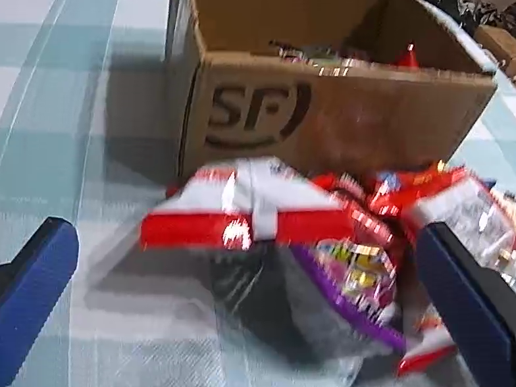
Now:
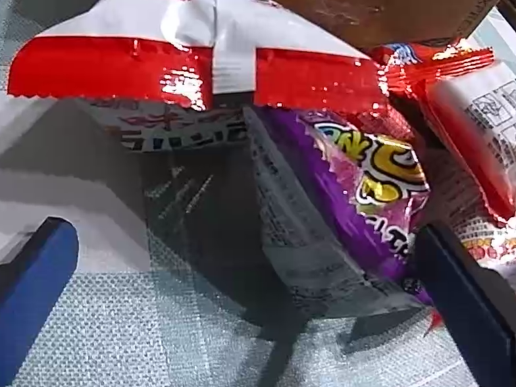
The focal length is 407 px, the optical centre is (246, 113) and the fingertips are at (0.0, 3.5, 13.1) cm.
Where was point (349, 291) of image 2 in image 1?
[347, 342]
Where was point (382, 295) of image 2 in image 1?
[367, 344]
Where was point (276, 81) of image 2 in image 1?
[289, 229]
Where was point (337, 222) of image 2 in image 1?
[331, 302]
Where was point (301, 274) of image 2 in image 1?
[316, 331]
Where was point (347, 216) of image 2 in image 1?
[335, 298]
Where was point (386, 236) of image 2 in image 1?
[361, 308]
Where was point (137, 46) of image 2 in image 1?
[211, 217]
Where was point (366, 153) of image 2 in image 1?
[350, 259]
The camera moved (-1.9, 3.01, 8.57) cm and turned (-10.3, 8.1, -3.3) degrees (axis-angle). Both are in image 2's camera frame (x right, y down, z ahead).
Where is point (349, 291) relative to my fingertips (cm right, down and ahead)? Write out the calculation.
In image 1: (347, 342)
Lens distortion: too large to triangulate
Depth ≈ 11.9 cm
Right of the camera ≈ 3.3 cm
Down from the camera ≈ 5.7 cm
From the fingertips = (right, down, depth) − fingertips = (3.3, 5.7, 11.9) − (0.0, 3.5, 13.1) = (3.3, 2.2, -1.2) cm
If I closed now, would that point be between the fingertips? no
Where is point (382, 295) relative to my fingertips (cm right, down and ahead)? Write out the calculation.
In image 1: (367, 344)
Lens distortion: too large to triangulate
Depth ≈ 11.3 cm
Right of the camera ≈ 4.2 cm
Down from the camera ≈ 5.7 cm
From the fingertips = (right, down, depth) − fingertips = (4.2, 5.7, 11.3) − (0.0, 3.5, 13.1) = (4.2, 2.2, -1.8) cm
If I closed now, would that point be between the fingertips? maybe
